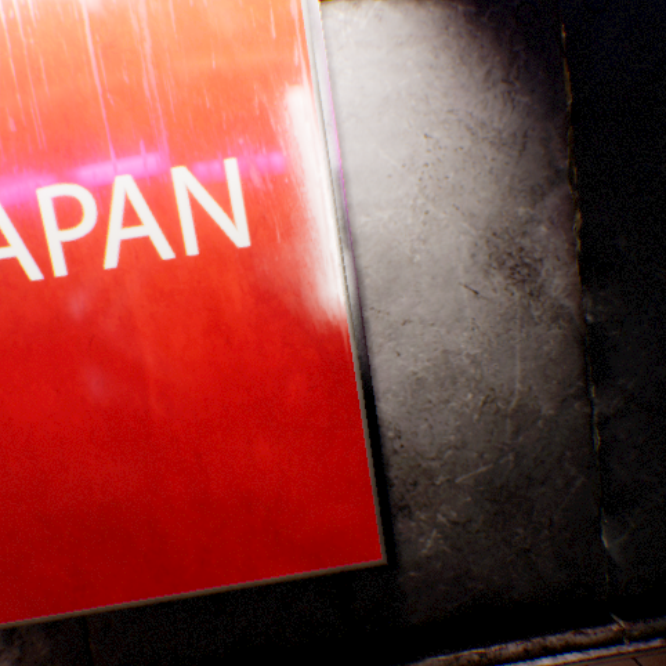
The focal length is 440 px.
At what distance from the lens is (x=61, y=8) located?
7.10 ft

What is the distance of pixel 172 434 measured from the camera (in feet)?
7.99

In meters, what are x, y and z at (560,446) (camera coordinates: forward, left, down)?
(3.49, -1.68, 0.86)

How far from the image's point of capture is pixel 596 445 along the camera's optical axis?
11.6ft

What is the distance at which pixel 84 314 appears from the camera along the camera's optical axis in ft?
7.59

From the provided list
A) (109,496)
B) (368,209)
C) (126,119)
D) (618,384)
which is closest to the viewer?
(126,119)

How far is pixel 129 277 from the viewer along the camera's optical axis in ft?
7.63

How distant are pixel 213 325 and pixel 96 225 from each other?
82 cm

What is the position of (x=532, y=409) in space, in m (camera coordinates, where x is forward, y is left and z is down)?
(3.44, -1.46, 0.58)

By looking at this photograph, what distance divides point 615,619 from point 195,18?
500 cm

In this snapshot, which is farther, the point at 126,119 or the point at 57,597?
the point at 57,597

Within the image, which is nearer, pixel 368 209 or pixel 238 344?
pixel 238 344

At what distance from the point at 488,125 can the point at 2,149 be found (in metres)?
3.01

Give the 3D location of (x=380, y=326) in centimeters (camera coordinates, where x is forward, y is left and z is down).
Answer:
(325, -33, -4)

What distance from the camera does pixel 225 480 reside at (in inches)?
98.5

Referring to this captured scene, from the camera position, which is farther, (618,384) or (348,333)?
(618,384)

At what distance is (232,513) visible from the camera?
8.28ft

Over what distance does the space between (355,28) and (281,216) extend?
157cm

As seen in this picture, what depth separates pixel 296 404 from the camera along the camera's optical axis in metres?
2.51

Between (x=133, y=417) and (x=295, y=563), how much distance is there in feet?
4.21

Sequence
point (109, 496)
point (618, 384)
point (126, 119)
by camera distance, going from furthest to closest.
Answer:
point (618, 384), point (109, 496), point (126, 119)

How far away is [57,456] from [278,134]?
7.13 ft

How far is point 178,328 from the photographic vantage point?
2.39 meters
